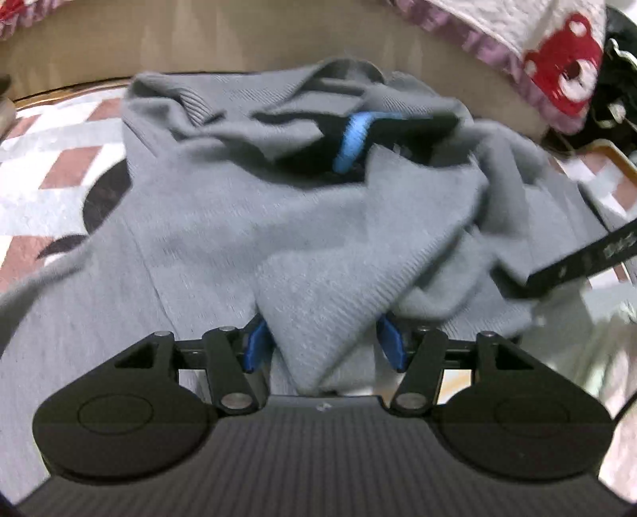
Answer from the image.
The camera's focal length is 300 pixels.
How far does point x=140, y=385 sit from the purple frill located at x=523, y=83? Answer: roughly 25.1 inches
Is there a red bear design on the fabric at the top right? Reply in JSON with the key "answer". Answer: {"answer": "yes"}
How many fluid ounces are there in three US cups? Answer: There are 24 US fluid ounces in three US cups.
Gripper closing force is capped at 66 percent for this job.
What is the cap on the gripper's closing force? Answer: The gripper's closing force is capped at 66 percent.
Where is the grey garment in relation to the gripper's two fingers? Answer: Part of the grey garment is between the gripper's two fingers.
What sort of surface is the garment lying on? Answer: Checked, patterned fabric
